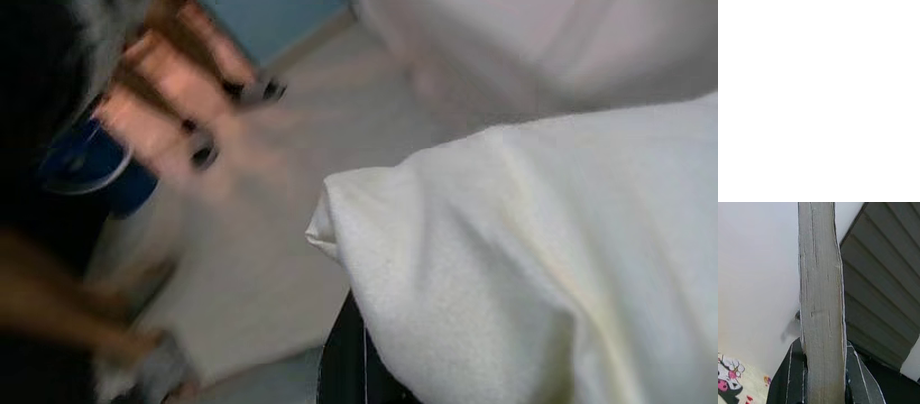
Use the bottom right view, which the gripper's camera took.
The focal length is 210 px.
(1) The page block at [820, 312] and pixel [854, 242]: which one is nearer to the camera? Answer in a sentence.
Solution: It's the page block at [820, 312].
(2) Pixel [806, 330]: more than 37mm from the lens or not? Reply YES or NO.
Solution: YES.
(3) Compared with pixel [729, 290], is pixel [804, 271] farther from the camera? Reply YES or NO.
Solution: NO.
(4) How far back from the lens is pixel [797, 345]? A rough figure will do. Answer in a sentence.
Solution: It's roughly 88mm from the lens.
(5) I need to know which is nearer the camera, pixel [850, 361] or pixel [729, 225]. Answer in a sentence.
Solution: That's pixel [850, 361].
